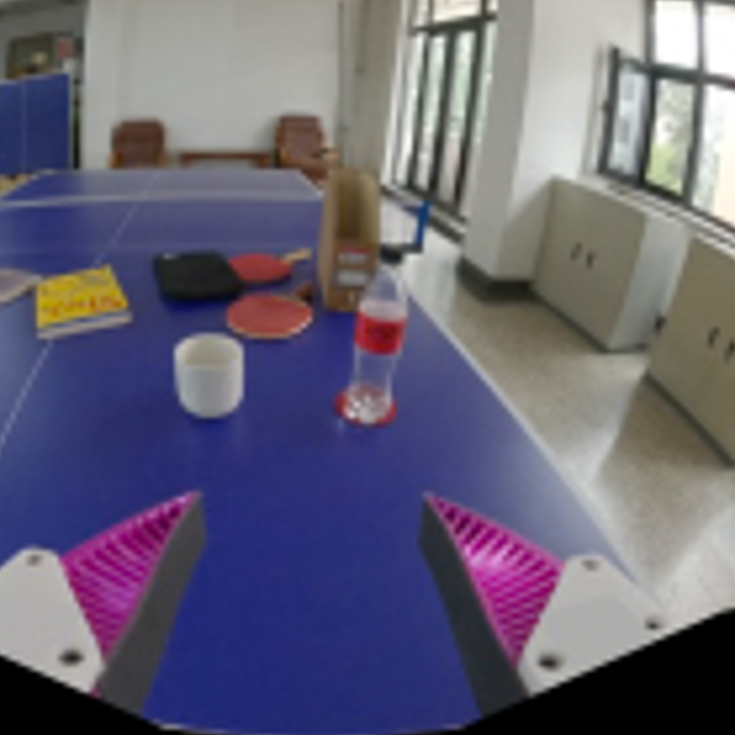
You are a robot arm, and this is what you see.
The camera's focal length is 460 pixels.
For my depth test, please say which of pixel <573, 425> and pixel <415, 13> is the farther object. pixel <415, 13>
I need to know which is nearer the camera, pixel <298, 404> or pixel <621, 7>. pixel <298, 404>
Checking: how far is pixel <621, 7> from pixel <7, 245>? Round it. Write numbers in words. four hundred thirty-five centimetres
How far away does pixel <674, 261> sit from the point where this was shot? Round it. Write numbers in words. two hundred fifty-three centimetres
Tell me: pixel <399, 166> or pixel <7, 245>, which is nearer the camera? pixel <7, 245>
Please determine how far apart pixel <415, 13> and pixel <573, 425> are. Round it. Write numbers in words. five hundred forty-eight centimetres
